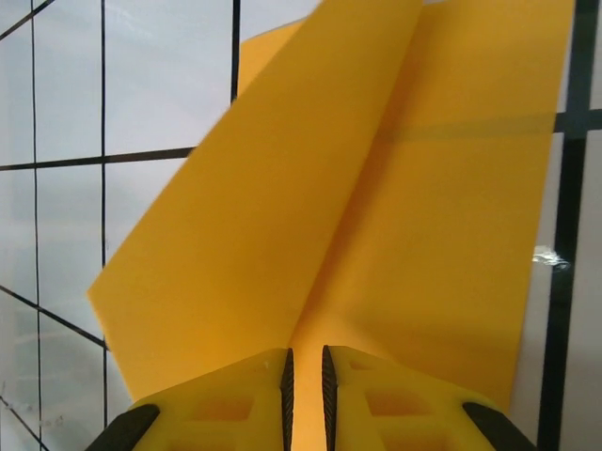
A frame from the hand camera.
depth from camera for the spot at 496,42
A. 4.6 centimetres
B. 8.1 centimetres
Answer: B
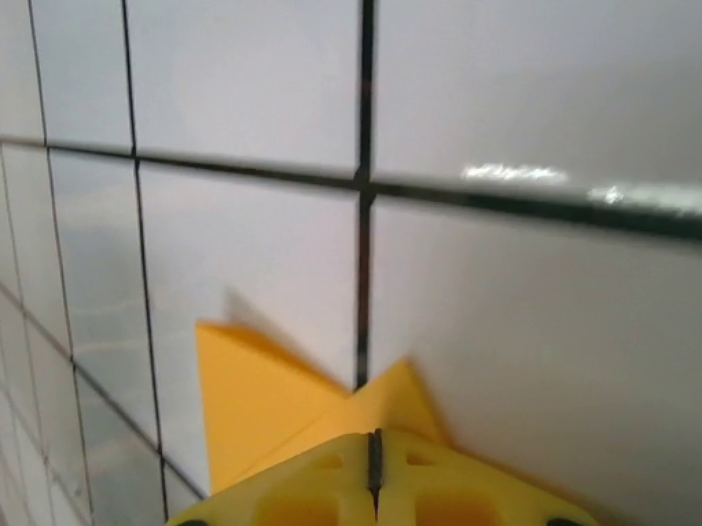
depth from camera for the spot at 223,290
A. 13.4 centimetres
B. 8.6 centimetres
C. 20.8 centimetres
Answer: A
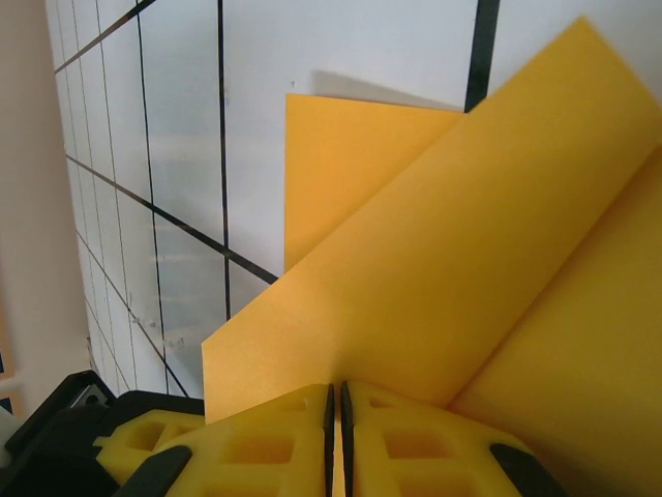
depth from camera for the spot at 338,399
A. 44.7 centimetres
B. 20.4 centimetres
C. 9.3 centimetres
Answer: C
